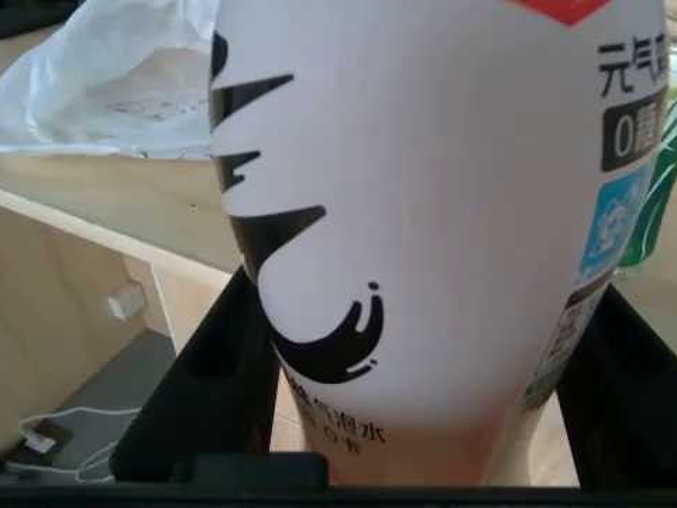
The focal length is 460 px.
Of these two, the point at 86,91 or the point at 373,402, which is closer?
the point at 373,402

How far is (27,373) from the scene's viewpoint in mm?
1196

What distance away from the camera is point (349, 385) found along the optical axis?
0.255ft

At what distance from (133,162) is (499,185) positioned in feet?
1.42

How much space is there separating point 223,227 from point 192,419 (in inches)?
11.62

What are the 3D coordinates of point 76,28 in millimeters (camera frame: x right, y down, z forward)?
(-267, -232, 505)

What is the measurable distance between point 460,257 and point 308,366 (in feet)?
0.11

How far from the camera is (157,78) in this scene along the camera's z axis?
1.950 ft

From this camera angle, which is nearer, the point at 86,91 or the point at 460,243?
the point at 460,243

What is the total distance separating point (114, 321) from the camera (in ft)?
4.48

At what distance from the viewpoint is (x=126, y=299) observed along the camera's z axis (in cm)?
135.4

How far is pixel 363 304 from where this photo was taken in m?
0.07

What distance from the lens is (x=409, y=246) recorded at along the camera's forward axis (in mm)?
62

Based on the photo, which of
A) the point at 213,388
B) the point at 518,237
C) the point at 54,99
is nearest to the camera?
the point at 518,237

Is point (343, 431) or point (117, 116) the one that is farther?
point (117, 116)

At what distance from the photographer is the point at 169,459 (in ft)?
0.23

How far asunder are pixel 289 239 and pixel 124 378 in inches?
58.13

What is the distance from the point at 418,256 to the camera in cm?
6.2

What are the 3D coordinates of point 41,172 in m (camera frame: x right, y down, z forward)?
(-0.247, -0.068, 0.412)

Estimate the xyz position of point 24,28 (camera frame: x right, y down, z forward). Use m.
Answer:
(-0.472, -0.341, 0.750)

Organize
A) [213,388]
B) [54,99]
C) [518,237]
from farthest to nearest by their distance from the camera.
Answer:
[54,99], [213,388], [518,237]

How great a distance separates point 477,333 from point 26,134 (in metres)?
0.47

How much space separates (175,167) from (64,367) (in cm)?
108.5
